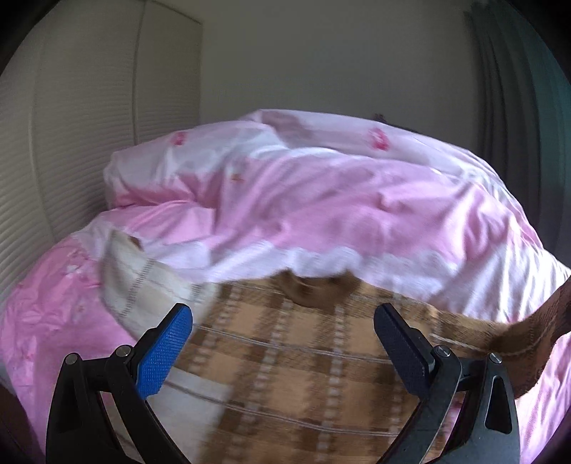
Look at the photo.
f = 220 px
**Question:** Give the 3D distance separating the spot at pixel [200, 263] and the spot at pixel [217, 61]. A rough figure will do.
**Answer:** 240 centimetres

**Question:** How long would a straight line from the pink floral duvet at [321, 213] to the spot at pixel [428, 80] be? A rough figure will do.
**Answer:** 223 centimetres

**Question:** What distance separates the cream checked garment at [142, 285] from the spot at pixel [218, 64]? A rough figure will do.
**Answer:** 245 centimetres

